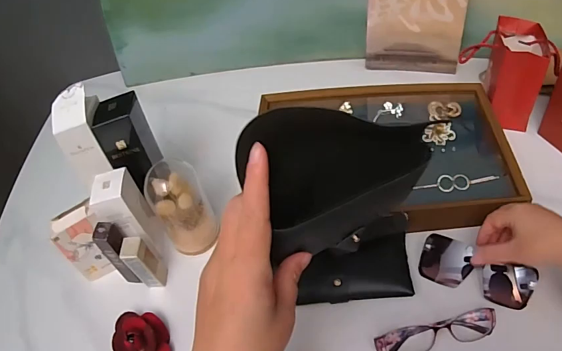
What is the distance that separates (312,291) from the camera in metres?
0.43

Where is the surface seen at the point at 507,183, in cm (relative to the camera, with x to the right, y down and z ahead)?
(28.9, 0.7, 47.0)

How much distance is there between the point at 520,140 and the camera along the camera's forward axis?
0.55 meters

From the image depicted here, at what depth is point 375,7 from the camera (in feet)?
2.07

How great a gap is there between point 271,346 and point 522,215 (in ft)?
0.92

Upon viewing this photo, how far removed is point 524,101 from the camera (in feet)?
1.72

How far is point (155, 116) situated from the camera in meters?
0.73

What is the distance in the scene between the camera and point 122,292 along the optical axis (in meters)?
0.48

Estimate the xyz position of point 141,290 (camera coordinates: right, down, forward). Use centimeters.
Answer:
(-18.5, 13.7, 48.8)

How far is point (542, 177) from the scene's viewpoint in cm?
49.7

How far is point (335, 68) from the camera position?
2.338 feet

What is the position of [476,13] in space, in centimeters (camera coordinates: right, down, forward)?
(34.6, -31.8, 67.0)

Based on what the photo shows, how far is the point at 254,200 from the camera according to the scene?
24.0cm
